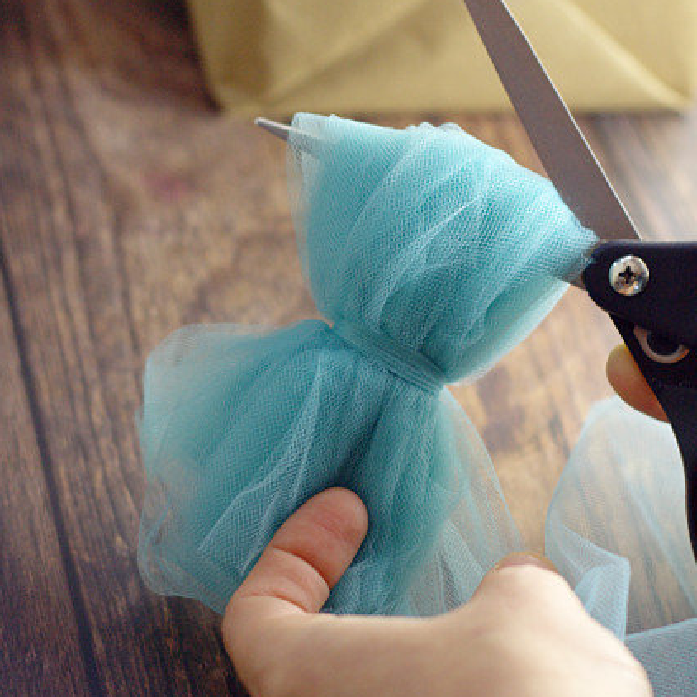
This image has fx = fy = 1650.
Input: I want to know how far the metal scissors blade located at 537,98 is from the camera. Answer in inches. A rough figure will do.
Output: That's 16 in.
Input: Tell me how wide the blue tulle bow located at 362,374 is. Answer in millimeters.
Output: Around 92 mm, I'd say.
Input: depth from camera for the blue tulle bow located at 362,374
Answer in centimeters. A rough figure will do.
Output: Approximately 39 cm.
